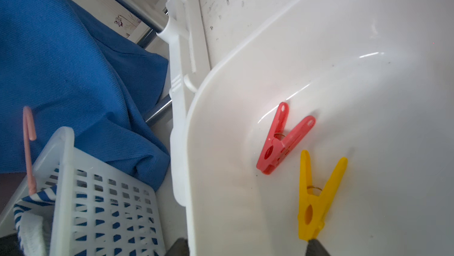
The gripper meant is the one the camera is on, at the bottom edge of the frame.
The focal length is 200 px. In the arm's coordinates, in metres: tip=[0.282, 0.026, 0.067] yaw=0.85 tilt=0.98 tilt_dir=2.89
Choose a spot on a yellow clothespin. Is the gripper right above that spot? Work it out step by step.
Yellow clothespin: pixel (314, 205)
Going straight down, the gripper lands at: (295, 240)
Error right in the picture ≈ 0.019 m
Error up in the picture ≈ 0.021 m
Picture right, in the arm's axes = (cos(yaw), sin(yaw)) = (cos(0.85), sin(0.85)) = (0.660, 0.751)
Picture up, in the arm's axes = (-sin(yaw), cos(yaw)) = (-0.751, 0.660)
Move = error right × picture right + error up × picture up = 0.019 × (0.660, 0.751) + 0.021 × (-0.751, 0.660) = (-0.003, 0.028) m
New position = tip + move = (0.282, 0.026) + (-0.003, 0.028) = (0.279, 0.054) m
Length of the move = √((-0.003)² + 0.028²) = 0.028 m
Lined up (within 0.02 m)? 0.028 ≥ 0.02, so no
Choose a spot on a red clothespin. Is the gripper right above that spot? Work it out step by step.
Red clothespin: pixel (280, 144)
Going straight down, the gripper lands at: (295, 240)
Error right in the picture ≈ -0.002 m
Error up in the picture ≈ 0.064 m
Picture right, in the arm's axes = (cos(yaw), sin(yaw)) = (cos(0.85), sin(0.85)) = (0.660, 0.751)
Picture up, in the arm's axes = (-sin(yaw), cos(yaw)) = (-0.751, 0.660)
Move = error right × picture right + error up × picture up = -0.002 × (0.660, 0.751) + 0.064 × (-0.751, 0.660) = (-0.049, 0.041) m
New position = tip + move = (0.282, 0.026) + (-0.049, 0.041) = (0.233, 0.067) m
Length of the move = √((-0.049)² + 0.041²) = 0.064 m
Lined up (within 0.02 m)? 0.064 ≥ 0.02, so no
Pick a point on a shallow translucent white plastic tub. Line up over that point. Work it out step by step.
Shallow translucent white plastic tub: pixel (396, 53)
Going straight down, the gripper lands at: (295, 240)
Error right in the picture ≈ 0.082 m
Error up in the picture ≈ 0.108 m
Picture right, in the arm's axes = (cos(yaw), sin(yaw)) = (cos(0.85), sin(0.85)) = (0.660, 0.751)
Picture up, in the arm's axes = (-sin(yaw), cos(yaw)) = (-0.751, 0.660)
Move = error right × picture right + error up × picture up = 0.082 × (0.660, 0.751) + 0.108 × (-0.751, 0.660) = (-0.027, 0.133) m
New position = tip + move = (0.282, 0.026) + (-0.027, 0.133) = (0.255, 0.159) m
Length of the move = √((-0.027)² + 0.133²) = 0.136 m
Lined up to begin with (within 0.02 m)? 0.136 ≥ 0.02, so no
